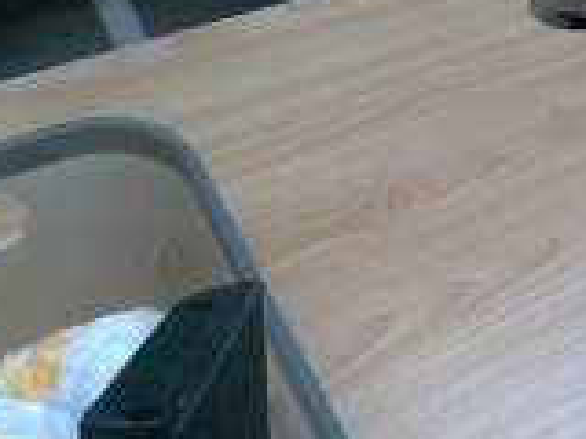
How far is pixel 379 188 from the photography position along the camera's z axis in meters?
0.368

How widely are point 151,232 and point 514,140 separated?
0.616 feet

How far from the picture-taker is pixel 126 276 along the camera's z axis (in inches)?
12.04

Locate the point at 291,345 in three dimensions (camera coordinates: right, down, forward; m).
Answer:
(0.000, 0.032, 0.201)

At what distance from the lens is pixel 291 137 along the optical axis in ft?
1.305

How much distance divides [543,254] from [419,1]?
20.7cm

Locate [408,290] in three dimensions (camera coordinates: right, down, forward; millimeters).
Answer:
(48, 29, 324)

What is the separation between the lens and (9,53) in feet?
5.444

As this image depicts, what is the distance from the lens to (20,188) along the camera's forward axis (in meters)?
0.275

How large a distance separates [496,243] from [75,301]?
0.172 metres

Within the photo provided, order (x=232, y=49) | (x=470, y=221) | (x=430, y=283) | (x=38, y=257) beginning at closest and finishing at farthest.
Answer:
1. (x=38, y=257)
2. (x=430, y=283)
3. (x=470, y=221)
4. (x=232, y=49)

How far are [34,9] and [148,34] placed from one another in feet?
0.895

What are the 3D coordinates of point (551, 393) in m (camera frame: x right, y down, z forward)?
(0.096, 0.065, 0.282)

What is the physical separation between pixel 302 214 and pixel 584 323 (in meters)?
0.132

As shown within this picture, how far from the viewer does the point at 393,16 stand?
0.469 m

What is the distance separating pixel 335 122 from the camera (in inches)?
15.87

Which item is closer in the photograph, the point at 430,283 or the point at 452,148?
the point at 430,283

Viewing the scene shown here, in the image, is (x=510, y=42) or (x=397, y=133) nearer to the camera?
(x=397, y=133)

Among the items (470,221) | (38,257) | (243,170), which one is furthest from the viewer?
(243,170)

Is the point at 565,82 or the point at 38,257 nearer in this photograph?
the point at 38,257

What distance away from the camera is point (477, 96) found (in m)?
0.410

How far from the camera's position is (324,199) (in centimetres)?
36.6

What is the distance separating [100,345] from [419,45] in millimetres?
266
